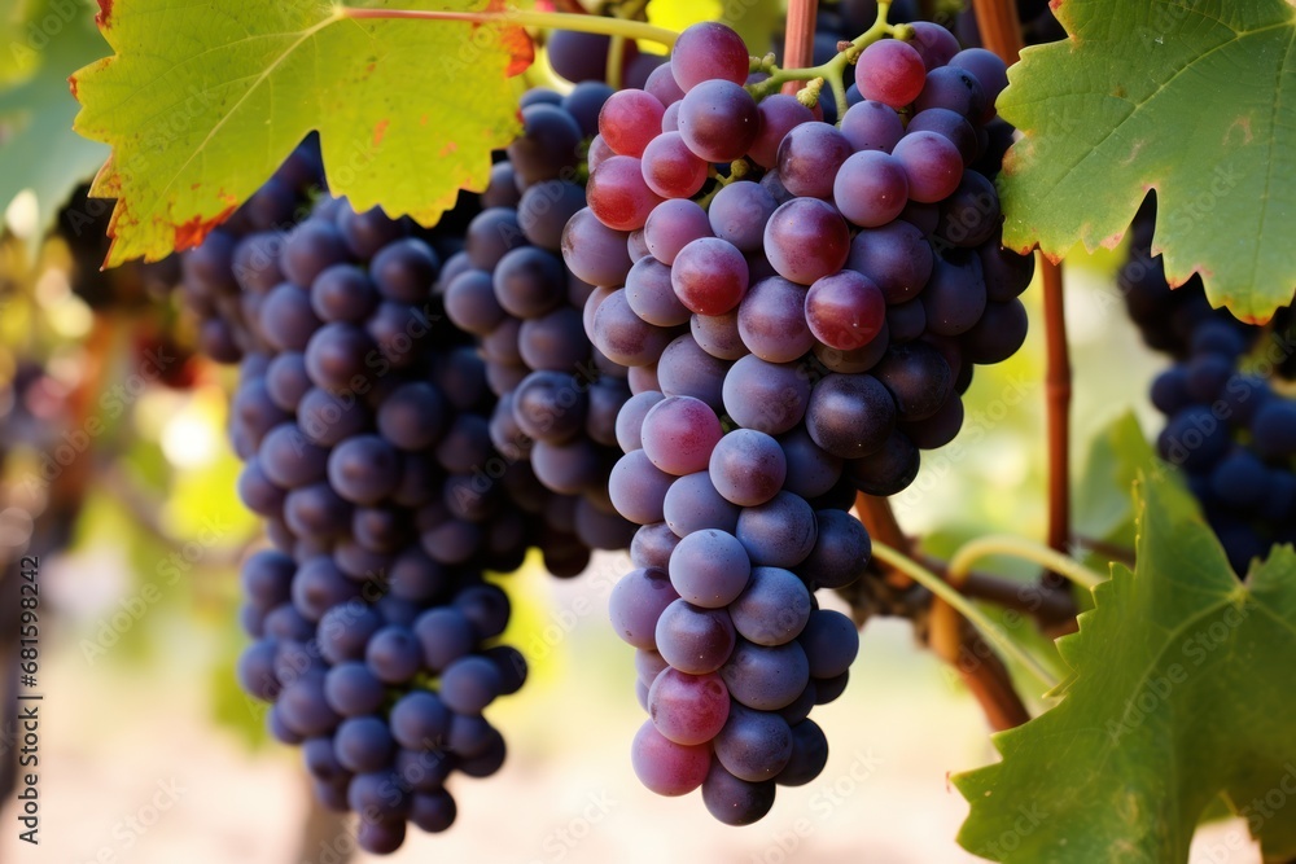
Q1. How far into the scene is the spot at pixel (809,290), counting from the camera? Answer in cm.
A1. 33.7

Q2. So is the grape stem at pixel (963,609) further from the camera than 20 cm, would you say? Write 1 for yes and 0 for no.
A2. 1

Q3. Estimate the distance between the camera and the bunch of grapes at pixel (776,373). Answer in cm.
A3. 34.1

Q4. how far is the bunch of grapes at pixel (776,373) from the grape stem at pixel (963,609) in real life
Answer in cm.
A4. 11.1

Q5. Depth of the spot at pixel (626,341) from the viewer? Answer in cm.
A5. 35.2

